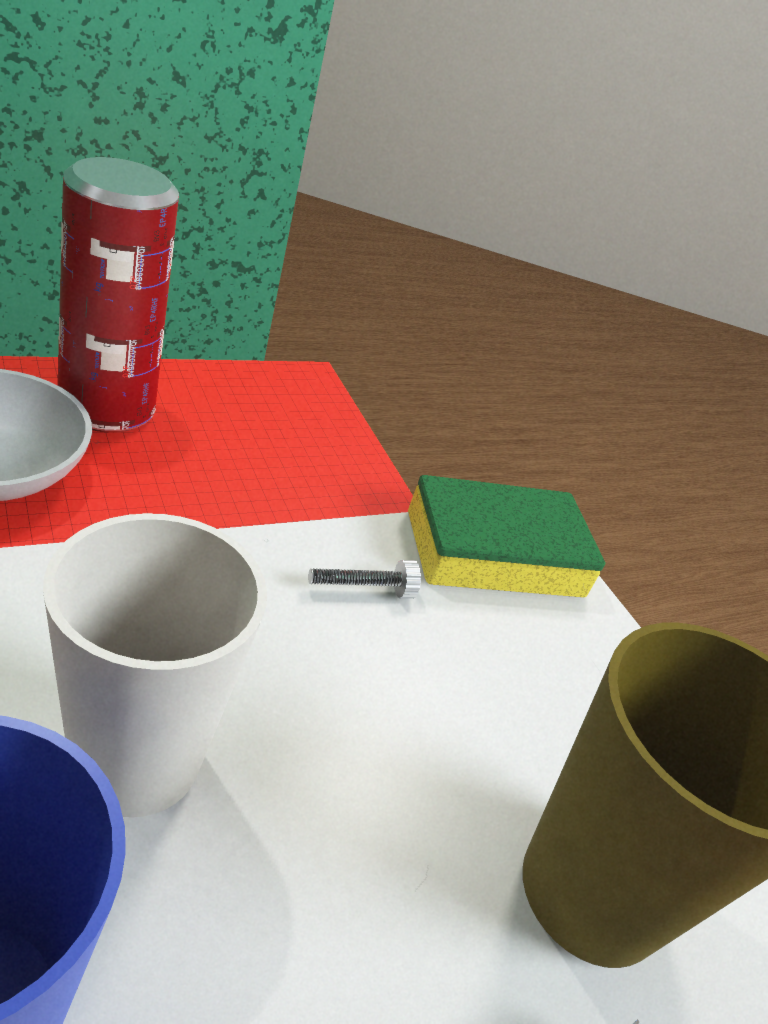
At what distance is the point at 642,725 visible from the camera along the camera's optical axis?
31.6 centimetres

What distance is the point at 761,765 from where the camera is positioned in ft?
0.969

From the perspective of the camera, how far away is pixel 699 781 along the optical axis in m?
0.316

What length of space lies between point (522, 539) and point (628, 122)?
8.397 feet

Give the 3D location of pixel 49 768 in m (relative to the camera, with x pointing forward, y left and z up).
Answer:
(0.223, 0.087, -0.067)

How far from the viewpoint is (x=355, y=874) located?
309 millimetres

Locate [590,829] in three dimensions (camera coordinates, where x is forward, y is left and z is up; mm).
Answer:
(272, -66, -101)

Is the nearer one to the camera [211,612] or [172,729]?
[172,729]

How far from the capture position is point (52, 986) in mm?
177

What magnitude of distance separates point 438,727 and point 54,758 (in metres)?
0.188

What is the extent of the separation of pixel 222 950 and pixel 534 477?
5.391 feet

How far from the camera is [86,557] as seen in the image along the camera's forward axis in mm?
277

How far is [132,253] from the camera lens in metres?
0.405

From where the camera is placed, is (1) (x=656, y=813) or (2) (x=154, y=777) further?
(2) (x=154, y=777)

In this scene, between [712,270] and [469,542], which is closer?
[469,542]

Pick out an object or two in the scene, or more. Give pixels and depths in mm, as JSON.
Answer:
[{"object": "cup", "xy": [635, 822], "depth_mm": 253}]

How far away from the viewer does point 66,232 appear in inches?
15.96

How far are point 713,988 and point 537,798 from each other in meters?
0.090
